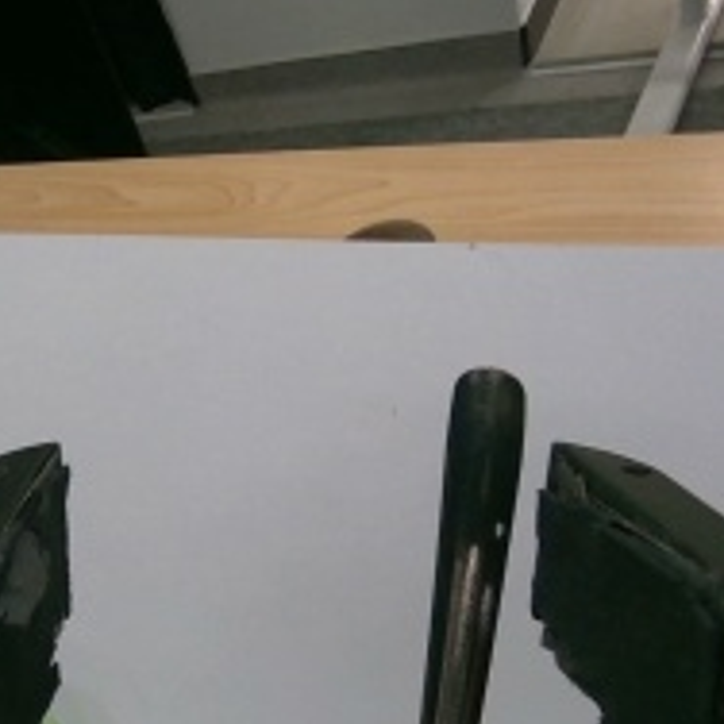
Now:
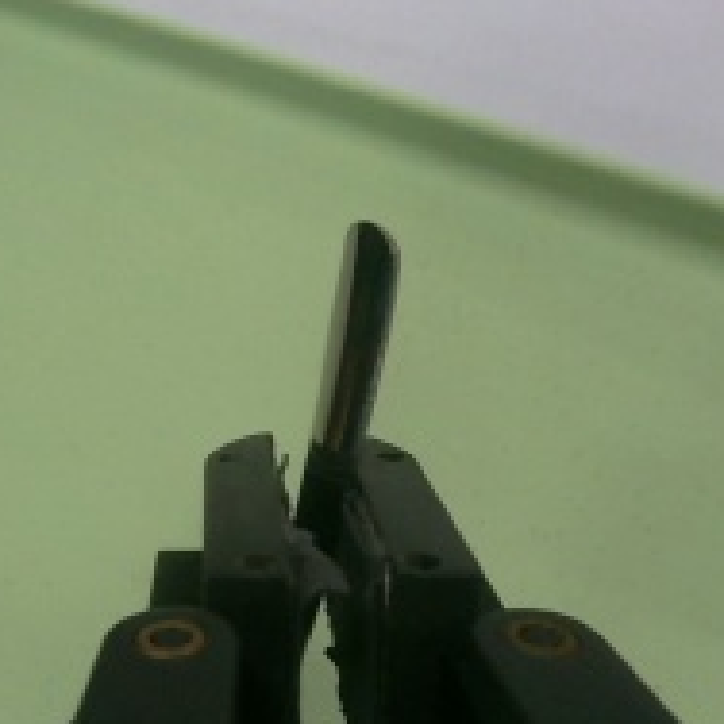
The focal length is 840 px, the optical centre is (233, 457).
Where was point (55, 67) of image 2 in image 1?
out of view
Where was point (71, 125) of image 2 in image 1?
out of view
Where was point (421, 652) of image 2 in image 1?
on the gripper
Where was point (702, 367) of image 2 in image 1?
out of view
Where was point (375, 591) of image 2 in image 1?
on the gripper
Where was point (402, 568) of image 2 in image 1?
on the gripper
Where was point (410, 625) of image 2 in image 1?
on the gripper
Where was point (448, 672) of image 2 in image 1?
on the gripper
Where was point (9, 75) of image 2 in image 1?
out of view
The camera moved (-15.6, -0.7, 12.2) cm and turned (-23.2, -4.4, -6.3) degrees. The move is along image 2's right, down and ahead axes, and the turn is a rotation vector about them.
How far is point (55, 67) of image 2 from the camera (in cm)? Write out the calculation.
In image 1: out of view, so can't triangulate
Depth by eye: about 25.0 cm
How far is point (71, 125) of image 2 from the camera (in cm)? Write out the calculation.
In image 1: out of view, so can't triangulate
Depth by eye: about 24.0 cm
